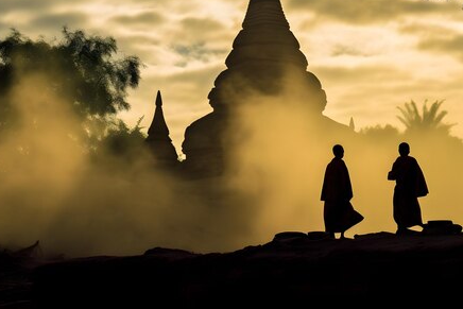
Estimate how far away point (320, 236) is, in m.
11.340
